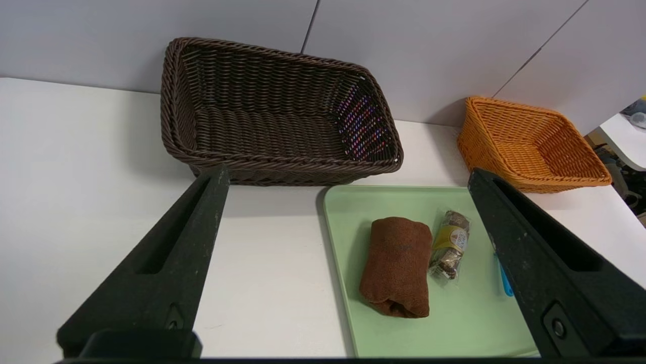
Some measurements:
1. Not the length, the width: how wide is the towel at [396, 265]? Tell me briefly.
The width across the towel at [396, 265] works out to 7.8 centimeters.
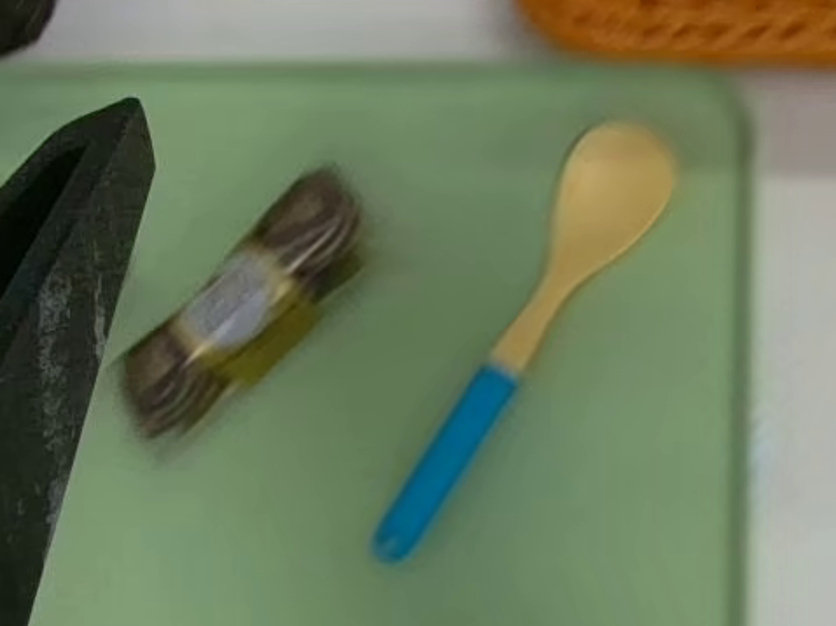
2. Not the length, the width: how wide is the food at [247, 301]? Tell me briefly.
The width across the food at [247, 301] works out to 4.1 centimeters.
